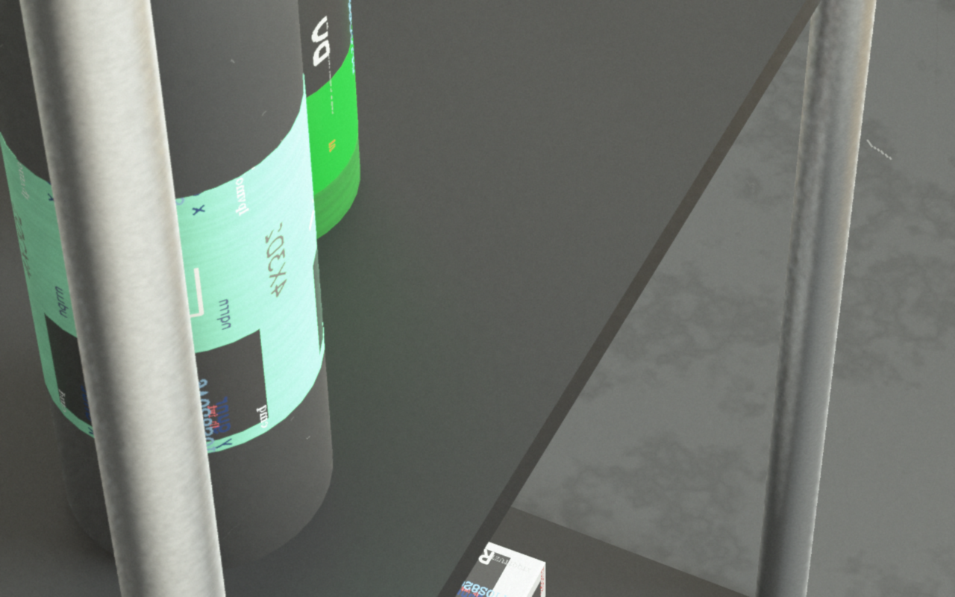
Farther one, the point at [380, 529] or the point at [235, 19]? The point at [380, 529]
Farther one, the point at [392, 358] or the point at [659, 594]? The point at [659, 594]
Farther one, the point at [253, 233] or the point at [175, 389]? The point at [253, 233]
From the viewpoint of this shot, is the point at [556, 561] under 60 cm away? No
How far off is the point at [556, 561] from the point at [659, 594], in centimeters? 3.8 cm
